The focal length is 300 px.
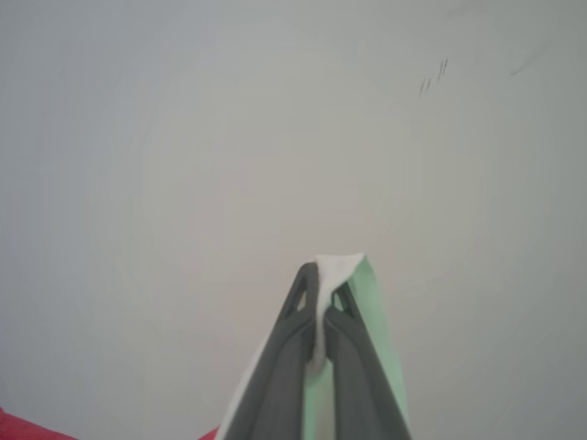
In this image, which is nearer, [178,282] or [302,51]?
[302,51]

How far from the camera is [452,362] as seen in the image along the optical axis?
0.992ft

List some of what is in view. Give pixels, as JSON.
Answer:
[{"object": "garment", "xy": [339, 266]}]

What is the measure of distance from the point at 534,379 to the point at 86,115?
572 mm

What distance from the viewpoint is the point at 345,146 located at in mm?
265

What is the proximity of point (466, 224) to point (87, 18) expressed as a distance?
518 millimetres

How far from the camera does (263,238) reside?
281mm

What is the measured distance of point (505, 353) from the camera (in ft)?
0.945

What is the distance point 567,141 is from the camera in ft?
0.848

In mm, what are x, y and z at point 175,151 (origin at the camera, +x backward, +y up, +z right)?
(-302, 66, -113)

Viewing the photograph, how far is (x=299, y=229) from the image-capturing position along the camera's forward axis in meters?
0.277

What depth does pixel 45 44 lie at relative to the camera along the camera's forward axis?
409mm

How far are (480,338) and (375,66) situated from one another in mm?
285

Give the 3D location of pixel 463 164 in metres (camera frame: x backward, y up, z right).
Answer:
(-0.256, 0.049, 0.151)

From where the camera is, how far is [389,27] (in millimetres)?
285

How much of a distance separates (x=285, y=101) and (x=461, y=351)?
11.91 inches

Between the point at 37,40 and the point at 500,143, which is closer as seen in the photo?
the point at 500,143

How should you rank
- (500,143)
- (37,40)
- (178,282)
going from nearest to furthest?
(500,143), (178,282), (37,40)
